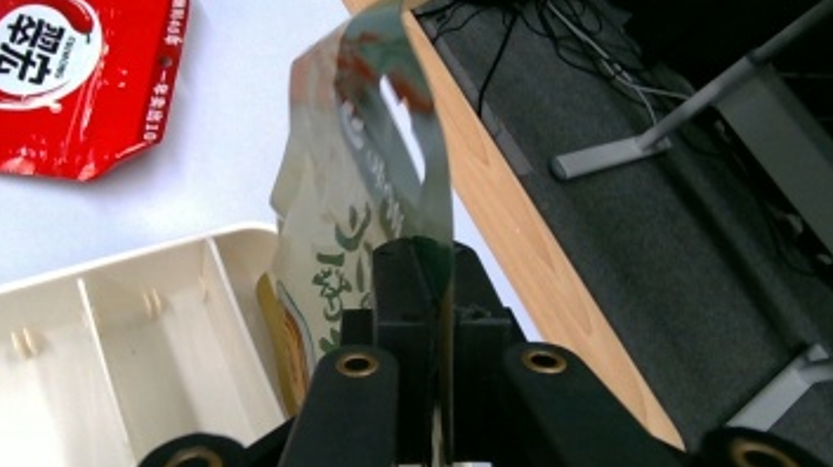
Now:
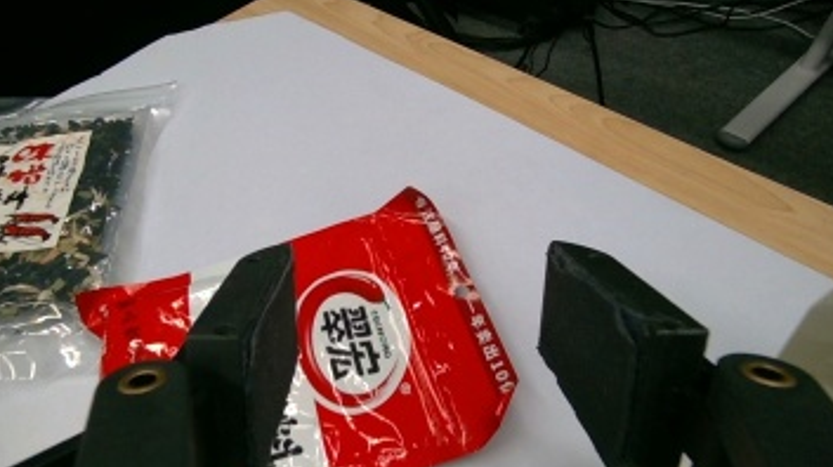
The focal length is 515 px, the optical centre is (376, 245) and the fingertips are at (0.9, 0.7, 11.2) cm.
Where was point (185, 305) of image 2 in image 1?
out of view
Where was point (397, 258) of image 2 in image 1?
[127, 9]
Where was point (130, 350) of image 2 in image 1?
out of view
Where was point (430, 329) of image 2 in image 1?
[114, 75]
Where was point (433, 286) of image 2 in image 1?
[142, 46]
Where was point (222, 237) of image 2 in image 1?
out of view
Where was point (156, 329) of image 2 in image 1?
out of view
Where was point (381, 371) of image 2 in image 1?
[42, 85]
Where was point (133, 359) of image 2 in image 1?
out of view
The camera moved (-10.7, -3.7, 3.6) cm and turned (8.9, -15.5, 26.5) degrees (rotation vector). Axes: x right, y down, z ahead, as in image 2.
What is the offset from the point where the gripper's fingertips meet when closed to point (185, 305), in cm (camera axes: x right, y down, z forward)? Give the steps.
Match in image 1: out of view, so can't triangulate
Depth ~ 29.3 cm
Right of the camera = (x - centre x) * depth / focal length = (185 - 376) * 29.3 / 515 = -10.9 cm
Down from the camera = (y - centre y) * depth / focal length = (305 - 245) * 29.3 / 515 = 3.4 cm
Offset = (right, down, depth) - fingertips = (-10.9, 3.4, 29.3) - (0.9, 0.7, 11.2) = (-11.8, 2.7, 18.1) cm
Would the fingertips close on that exact spot? no
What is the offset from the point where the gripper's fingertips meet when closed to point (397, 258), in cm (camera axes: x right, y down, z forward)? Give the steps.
Match in image 1: (127, 9)
Lens distortion: small
Without the rotation = (127, 9) rotated by (-8.9, 15.5, -26.5) degrees = (235, 202)
Shift in x = 235 - 397 = -162 px
Pixels from centre = 235 - 376 = -141 px
Depth = (focal length * move right - pixels from centre * move ahead) / shift = (515 * (-10.7) - (-141) * 3.6) / (-162) = (-5510.5 - (-507.6)) / (-162) = -5002.9 / (-162) = 30.9 cm
Right of the camera = (x - centre x) * depth / focal length = (397 - 376) * 30.9 / 515 = 1.3 cm
Down from the camera = (y - centre y) * depth / focal length = (258 - 245) * 30.9 / 515 = 0.8 cm
Offset = (right, down, depth) - fingertips = (1.3, 0.8, 30.9) - (0.9, 0.7, 11.2) = (0.4, 0.1, 19.7) cm
Would the fingertips close on that exact spot? no
